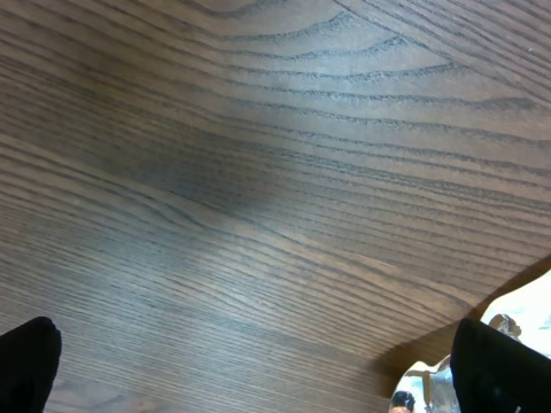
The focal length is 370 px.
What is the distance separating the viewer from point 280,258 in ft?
0.764

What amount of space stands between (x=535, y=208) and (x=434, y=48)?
120mm

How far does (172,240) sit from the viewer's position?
0.727ft

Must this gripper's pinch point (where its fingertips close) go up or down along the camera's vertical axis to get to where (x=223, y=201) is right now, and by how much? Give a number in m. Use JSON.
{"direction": "up", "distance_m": 0.037}

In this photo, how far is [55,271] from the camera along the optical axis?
222mm

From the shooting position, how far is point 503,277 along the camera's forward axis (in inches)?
9.98

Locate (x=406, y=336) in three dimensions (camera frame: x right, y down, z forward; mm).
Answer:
(91, 91, 264)

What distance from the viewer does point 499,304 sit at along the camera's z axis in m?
0.261

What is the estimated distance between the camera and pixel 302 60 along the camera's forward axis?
0.192 metres

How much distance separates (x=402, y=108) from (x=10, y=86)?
0.207 m

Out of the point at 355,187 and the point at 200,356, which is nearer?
the point at 355,187

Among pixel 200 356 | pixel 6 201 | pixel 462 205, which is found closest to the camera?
pixel 6 201

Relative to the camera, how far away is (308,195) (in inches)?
8.65

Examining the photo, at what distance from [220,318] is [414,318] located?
132 mm

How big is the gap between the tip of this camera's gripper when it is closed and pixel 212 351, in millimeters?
177

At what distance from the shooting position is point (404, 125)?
0.689ft

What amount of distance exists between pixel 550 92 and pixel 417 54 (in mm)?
79

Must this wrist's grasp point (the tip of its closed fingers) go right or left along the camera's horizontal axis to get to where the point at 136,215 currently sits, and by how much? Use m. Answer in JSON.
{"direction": "left", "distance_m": 0.075}

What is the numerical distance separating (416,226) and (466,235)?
1.35 inches

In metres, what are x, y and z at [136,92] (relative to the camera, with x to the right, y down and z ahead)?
(-0.073, -0.060, 0.190)

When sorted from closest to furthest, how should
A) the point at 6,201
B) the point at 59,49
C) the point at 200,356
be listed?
the point at 59,49, the point at 6,201, the point at 200,356

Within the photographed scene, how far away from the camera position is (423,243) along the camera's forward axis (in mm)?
239

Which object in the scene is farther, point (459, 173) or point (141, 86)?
point (459, 173)

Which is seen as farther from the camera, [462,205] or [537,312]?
[537,312]

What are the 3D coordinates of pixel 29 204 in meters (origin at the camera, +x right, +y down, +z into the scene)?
(-0.142, -0.001, 0.205)

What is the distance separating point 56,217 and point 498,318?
0.294 m

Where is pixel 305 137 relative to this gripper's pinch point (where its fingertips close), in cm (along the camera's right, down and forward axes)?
(2.4, -7.2, 11.2)
